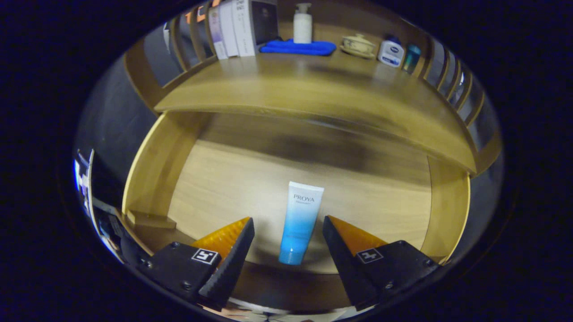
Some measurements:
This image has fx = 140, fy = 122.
measured distance the countertop near (313, 94) to the point at (255, 67)	110mm
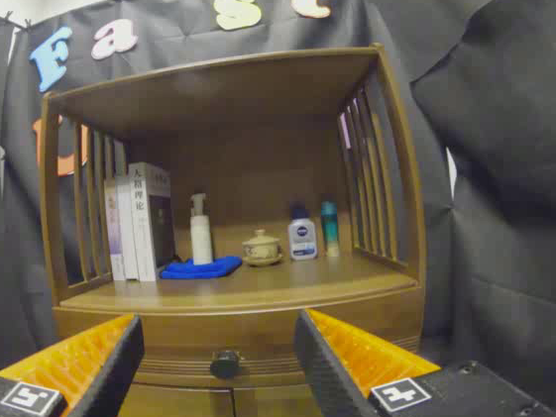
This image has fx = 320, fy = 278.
measured distance the small lidded pot near (262, 247) to the blue cloth near (201, 271)	140mm
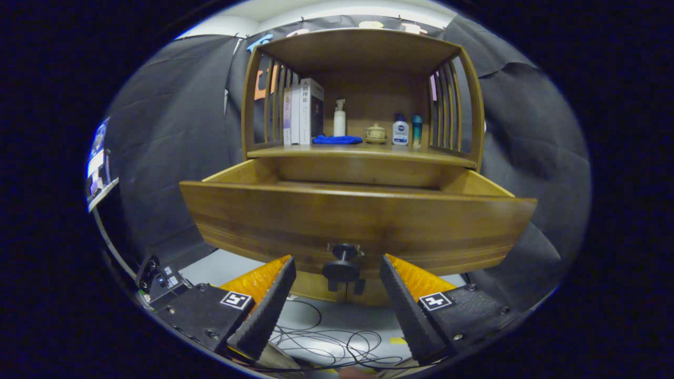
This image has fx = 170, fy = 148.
measured distance the point at (217, 200) to the point at (327, 139)	426mm
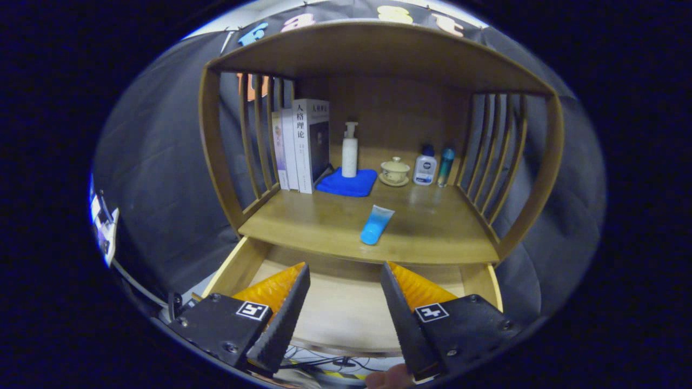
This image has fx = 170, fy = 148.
measured distance the tube near (376, 225) to the cloth near (347, 182)	205mm
